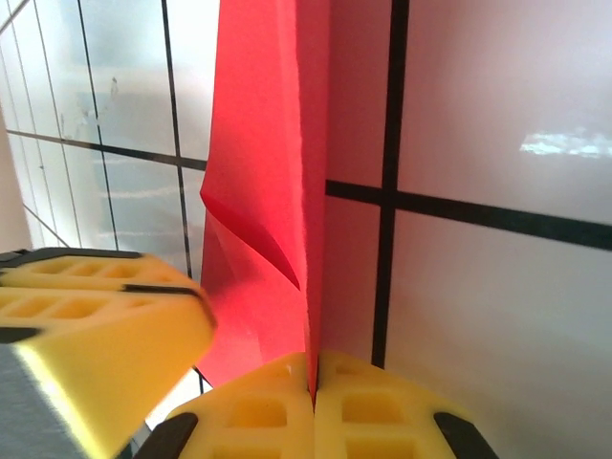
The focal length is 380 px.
Could you figure out which of pixel column 108, row 175 and pixel column 395, row 56 is farther away? Pixel column 108, row 175
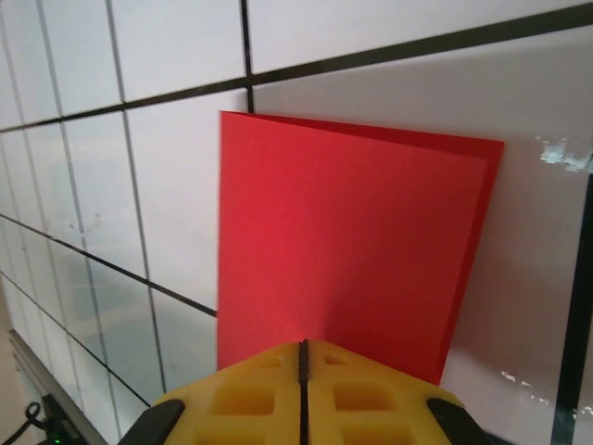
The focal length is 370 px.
Could you figure out which of pixel column 448, row 153 and pixel column 104, row 228 is farther away? Pixel column 104, row 228
